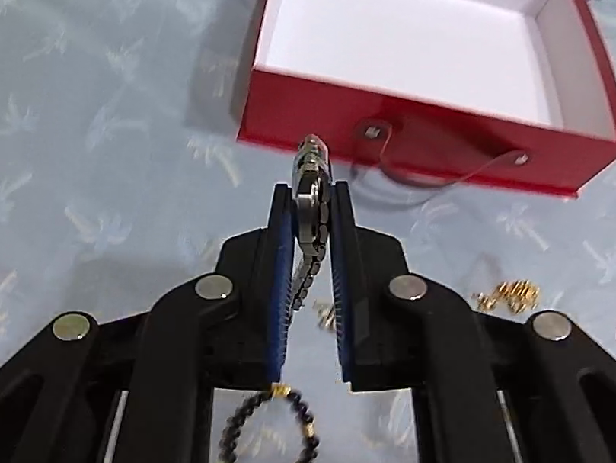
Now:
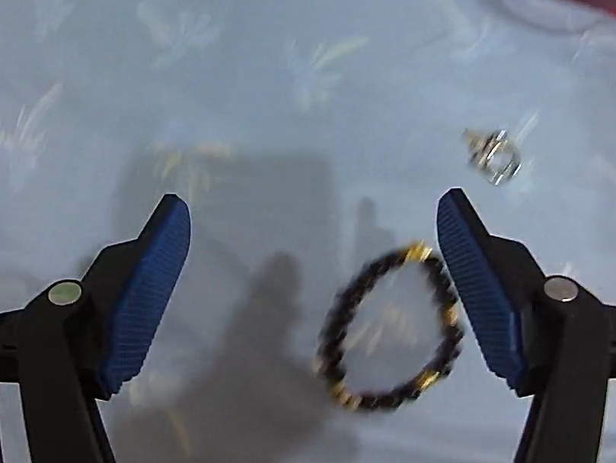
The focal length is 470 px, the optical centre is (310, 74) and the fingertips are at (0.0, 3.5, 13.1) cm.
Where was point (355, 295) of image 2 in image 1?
[240, 419]
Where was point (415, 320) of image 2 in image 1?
[284, 434]
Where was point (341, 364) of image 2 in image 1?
out of view
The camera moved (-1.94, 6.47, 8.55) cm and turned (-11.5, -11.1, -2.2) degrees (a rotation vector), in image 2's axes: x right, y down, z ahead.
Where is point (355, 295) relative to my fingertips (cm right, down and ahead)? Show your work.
Match in image 1: (240, 419)
Lens distortion: too large to triangulate
Depth ≈ 17.5 cm
Right of the camera ≈ 1.8 cm
Down from the camera ≈ 9.0 cm
From the fingertips = (right, down, depth) - fingertips = (1.8, 9.0, 17.5) - (0.0, 3.5, 13.1) = (1.8, 5.5, 4.4) cm
Between the fingers? no
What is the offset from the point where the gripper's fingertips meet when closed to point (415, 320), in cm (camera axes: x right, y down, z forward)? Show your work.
Match in image 1: (284, 434)
Lens distortion: too large to triangulate
Depth ≈ 17.0 cm
Right of the camera ≈ 4.3 cm
Down from the camera ≈ 10.1 cm
From the fingertips = (right, down, depth) - fingertips = (4.3, 10.1, 17.0) - (0.0, 3.5, 13.1) = (4.3, 6.6, 3.9) cm
Between the fingers? no
